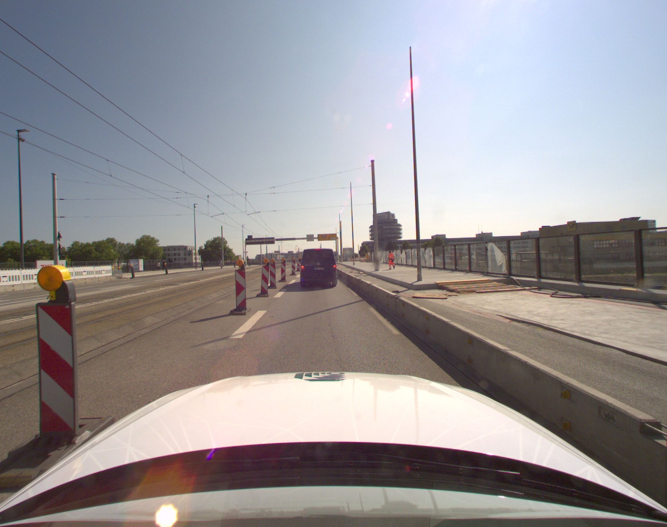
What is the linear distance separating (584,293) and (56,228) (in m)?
36.5

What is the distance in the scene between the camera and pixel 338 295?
12195mm

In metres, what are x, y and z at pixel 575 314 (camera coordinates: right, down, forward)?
(5.99, 1.25, 8.07)

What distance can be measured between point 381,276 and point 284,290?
361 inches

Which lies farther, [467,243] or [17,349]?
[467,243]

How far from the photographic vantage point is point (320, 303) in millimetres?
10035

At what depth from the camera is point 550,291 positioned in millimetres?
11965

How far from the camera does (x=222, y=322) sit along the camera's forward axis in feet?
23.6

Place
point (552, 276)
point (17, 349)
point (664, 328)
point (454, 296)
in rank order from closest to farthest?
point (17, 349)
point (664, 328)
point (454, 296)
point (552, 276)

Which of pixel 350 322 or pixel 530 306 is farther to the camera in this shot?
pixel 530 306

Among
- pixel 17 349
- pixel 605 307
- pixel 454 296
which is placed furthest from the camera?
pixel 454 296

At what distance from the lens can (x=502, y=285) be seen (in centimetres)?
1343

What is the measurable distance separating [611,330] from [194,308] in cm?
1025

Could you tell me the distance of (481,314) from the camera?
28.0 feet

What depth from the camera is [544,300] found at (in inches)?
398

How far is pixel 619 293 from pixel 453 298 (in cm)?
471

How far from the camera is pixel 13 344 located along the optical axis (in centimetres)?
494

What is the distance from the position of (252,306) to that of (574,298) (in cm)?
1023

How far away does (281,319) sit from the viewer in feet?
24.7

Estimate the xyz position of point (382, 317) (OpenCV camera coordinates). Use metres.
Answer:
(1.19, 1.31, 7.75)

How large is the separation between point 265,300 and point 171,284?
9196 mm

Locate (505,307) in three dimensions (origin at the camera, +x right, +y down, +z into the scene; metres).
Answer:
(5.01, 1.26, 9.41)

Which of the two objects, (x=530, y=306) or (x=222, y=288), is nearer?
(x=530, y=306)
